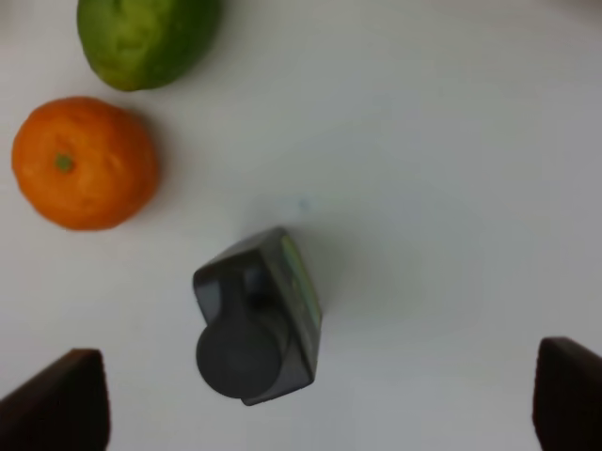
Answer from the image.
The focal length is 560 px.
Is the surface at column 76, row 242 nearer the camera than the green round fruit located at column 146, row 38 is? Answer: no
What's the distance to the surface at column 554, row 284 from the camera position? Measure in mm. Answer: Estimated at 316 mm.
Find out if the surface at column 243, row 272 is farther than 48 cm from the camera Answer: no
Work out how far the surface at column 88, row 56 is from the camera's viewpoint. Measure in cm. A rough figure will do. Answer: Close to 28 cm.
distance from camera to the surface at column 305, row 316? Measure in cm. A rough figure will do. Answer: Close to 27 cm.
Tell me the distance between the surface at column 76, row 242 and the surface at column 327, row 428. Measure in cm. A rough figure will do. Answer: roughly 18 cm
